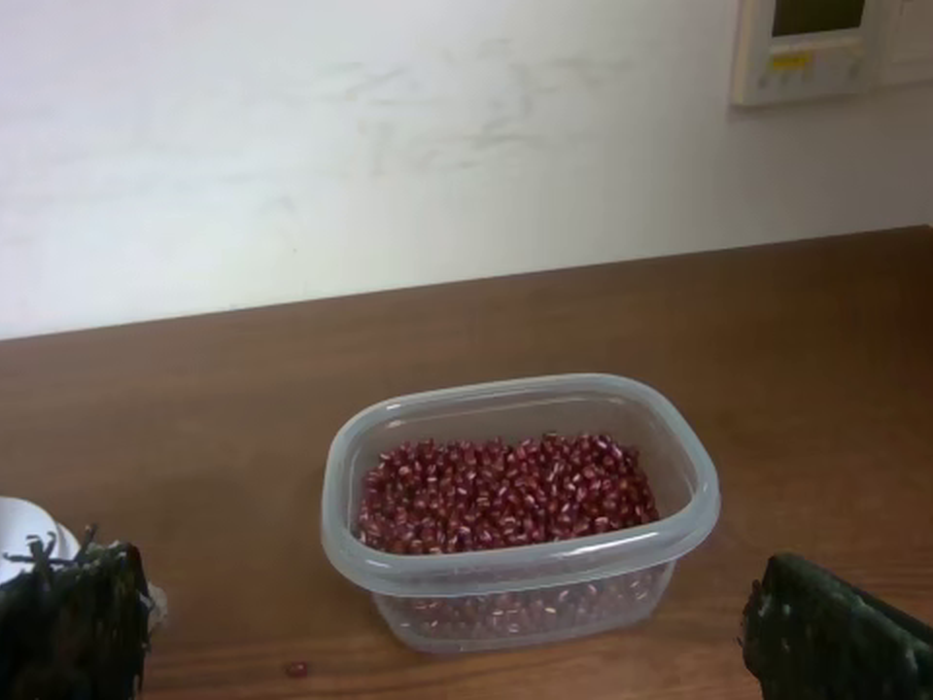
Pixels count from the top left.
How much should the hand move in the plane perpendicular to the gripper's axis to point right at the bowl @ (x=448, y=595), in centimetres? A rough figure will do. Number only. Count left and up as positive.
[+0, -10]
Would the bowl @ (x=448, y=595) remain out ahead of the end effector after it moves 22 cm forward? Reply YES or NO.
NO
